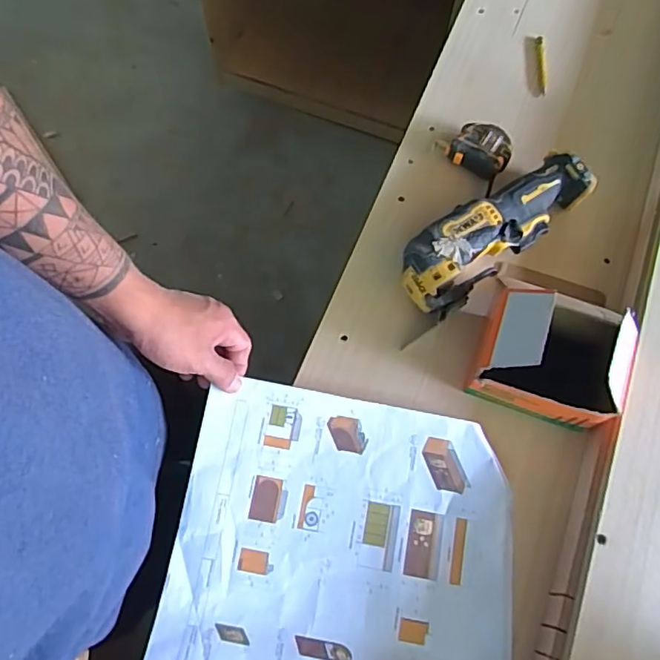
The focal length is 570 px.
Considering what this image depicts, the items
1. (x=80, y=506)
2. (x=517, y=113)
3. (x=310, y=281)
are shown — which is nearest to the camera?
(x=80, y=506)

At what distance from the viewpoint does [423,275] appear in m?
0.592

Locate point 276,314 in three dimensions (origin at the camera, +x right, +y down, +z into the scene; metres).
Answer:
(-0.136, -0.038, 1.431)

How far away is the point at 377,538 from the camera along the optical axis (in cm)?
53.0

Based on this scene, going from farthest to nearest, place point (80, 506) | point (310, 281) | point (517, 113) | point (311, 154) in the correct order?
point (311, 154) → point (310, 281) → point (517, 113) → point (80, 506)

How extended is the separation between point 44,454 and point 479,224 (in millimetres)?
468

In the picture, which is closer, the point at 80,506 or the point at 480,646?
the point at 80,506

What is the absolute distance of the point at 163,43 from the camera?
168.0 cm

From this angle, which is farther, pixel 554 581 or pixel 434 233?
pixel 434 233

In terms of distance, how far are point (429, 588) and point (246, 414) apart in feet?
0.767

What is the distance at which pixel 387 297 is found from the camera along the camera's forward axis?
0.638 m

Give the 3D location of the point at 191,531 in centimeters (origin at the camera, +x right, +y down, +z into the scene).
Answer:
(-12.8, 18.7, 52.6)

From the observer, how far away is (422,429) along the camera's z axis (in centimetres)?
55.6

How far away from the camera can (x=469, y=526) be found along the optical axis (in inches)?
21.05

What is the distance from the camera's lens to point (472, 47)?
30.08 inches

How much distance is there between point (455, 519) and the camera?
53.6cm

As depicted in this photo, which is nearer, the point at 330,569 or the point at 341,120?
the point at 330,569

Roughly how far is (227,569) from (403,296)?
1.093 feet

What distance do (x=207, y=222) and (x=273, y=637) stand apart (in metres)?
1.190

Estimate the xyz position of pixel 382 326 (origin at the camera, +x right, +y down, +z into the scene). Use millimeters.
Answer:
(57, -4, 621)

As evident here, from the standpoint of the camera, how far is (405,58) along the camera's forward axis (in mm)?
1554

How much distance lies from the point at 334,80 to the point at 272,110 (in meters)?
0.195

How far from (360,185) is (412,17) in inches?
19.35
